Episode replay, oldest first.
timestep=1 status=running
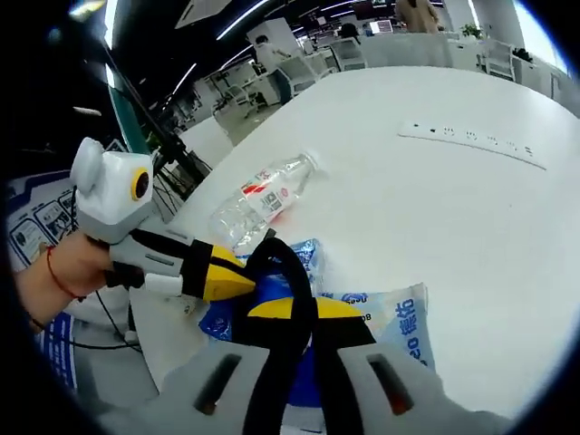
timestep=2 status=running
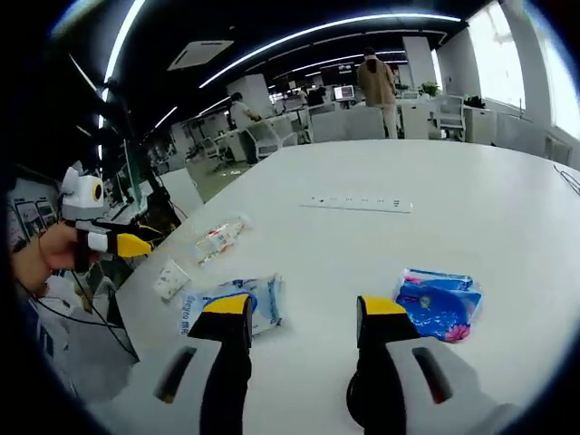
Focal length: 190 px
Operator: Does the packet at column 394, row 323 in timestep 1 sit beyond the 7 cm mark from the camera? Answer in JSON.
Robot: {"estimate": true}
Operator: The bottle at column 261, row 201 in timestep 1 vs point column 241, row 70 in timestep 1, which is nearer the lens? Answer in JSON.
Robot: {"estimate": "bottle at column 261, row 201 in timestep 1"}
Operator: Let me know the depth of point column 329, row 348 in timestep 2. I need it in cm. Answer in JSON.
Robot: {"estimate_cm": 20.5}
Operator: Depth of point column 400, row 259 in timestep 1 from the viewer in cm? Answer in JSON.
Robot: {"estimate_cm": 15.5}
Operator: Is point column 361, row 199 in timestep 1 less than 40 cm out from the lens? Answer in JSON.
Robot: {"estimate": true}
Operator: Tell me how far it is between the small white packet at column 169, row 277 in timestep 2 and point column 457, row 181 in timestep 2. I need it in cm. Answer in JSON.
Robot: {"estimate_cm": 79.0}
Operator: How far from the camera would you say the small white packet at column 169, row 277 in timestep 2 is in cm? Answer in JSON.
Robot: {"estimate_cm": 32.4}
